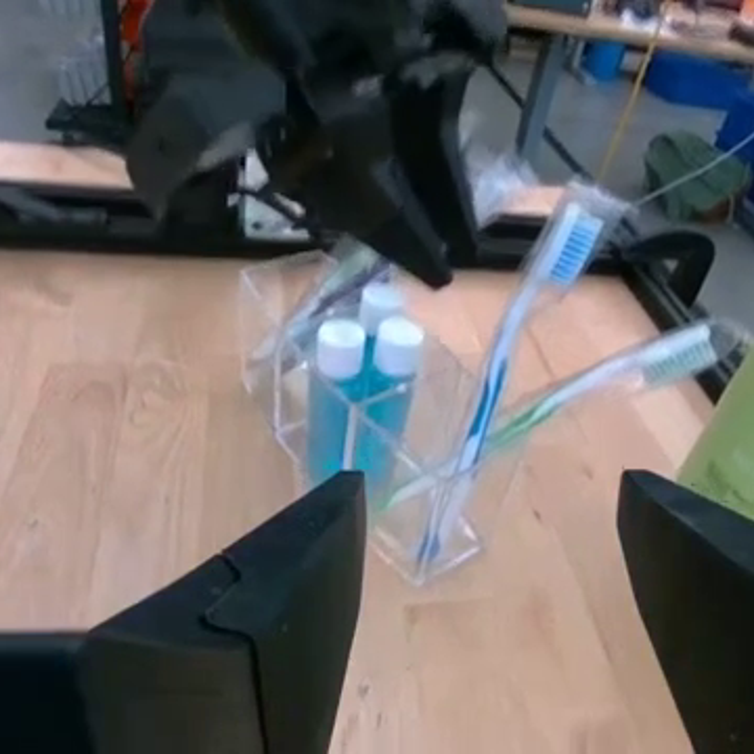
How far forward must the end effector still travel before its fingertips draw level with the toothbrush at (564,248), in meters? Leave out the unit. 0.148
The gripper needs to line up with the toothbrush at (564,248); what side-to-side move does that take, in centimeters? 3.9 right
